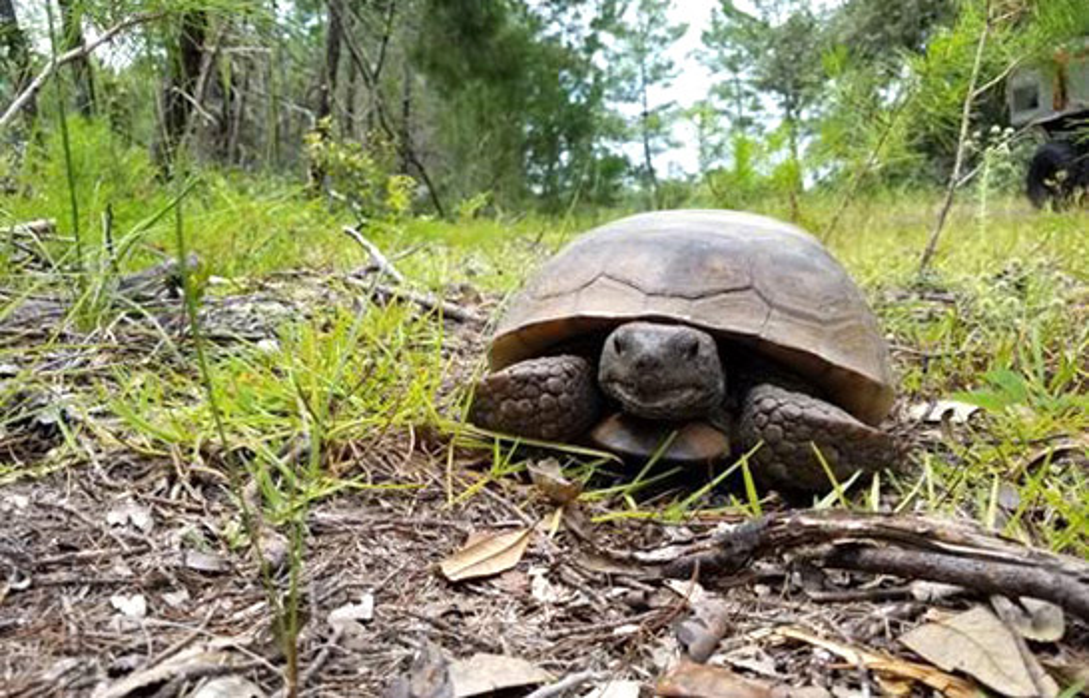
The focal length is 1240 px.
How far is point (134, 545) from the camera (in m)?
0.492
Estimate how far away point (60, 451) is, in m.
0.546
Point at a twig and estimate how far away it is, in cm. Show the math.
Pixel: (968, 575)
Edge pixels: (828, 551), (1088, 595)
Size in the image = sqrt((1088 - 828)^2 + (595 - 551)^2) = 264 px
Actual size: about 9.2 cm
Distance from the camera = focal length * actual size / size in the image = 1240 * 9.2 / 264 = 43.2 cm
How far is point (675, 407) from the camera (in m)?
0.584
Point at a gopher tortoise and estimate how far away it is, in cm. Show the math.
Pixel: (697, 351)
Edge pixels: (497, 328), (888, 371)
Size in the image = sqrt((888 - 497)^2 + (371 - 328)^2) = 393 px
Actual size: about 19.3 cm
Distance from the camera = focal length * actual size / size in the image = 1240 * 19.3 / 393 = 60.9 cm
